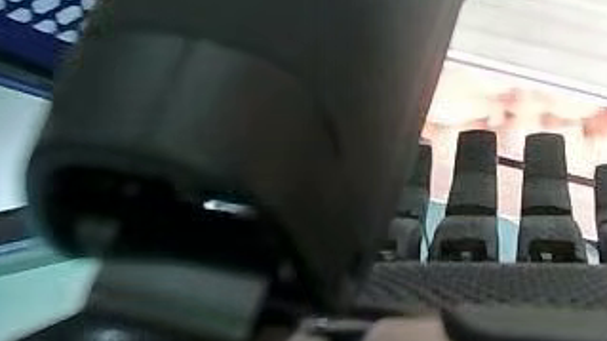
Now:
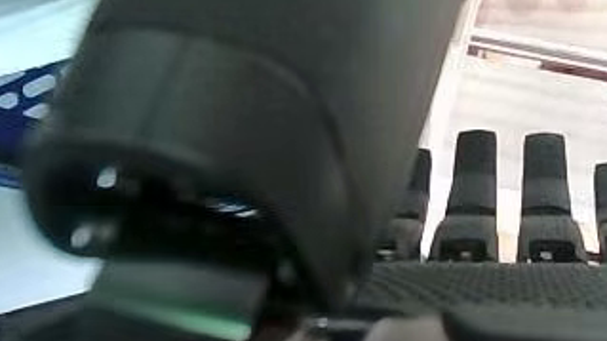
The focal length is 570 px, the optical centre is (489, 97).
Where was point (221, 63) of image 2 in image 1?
on the gripper
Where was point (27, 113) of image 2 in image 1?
out of view
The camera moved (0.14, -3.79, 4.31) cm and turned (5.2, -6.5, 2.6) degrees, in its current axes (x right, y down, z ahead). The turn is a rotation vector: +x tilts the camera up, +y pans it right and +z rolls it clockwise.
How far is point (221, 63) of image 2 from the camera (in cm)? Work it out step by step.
Same point in image 1: it moves with the camera, so can't triangulate
Depth by eye ≈ 5.2 cm
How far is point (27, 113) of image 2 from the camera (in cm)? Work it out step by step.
Same point in image 1: out of view, so can't triangulate
Depth by eye ≈ 49.6 cm
